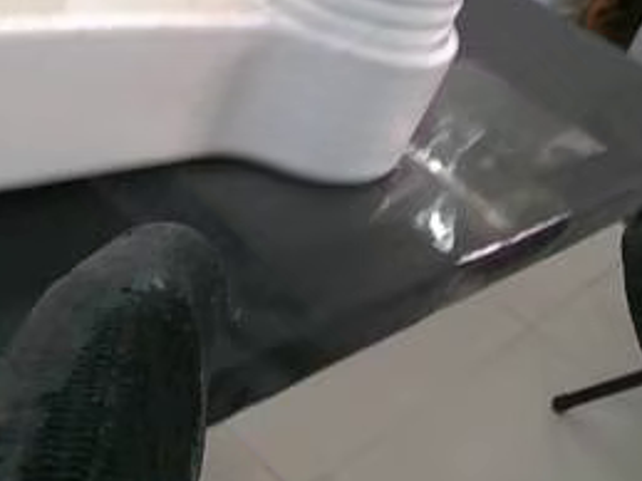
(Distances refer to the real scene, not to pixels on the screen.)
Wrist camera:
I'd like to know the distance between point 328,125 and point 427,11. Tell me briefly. Roughly 0.038 m in a straight line.
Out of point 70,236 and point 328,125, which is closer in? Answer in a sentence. It looks like point 70,236 is nearer.
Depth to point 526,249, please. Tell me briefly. Around 0.276 m.
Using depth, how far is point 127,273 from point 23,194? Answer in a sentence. I'd say 0.145 m.
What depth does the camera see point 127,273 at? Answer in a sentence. I'd say 0.086 m.
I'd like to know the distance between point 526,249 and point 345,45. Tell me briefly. Estimated: 0.077 m.
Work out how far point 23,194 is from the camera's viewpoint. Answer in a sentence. It's roughly 0.222 m from the lens.
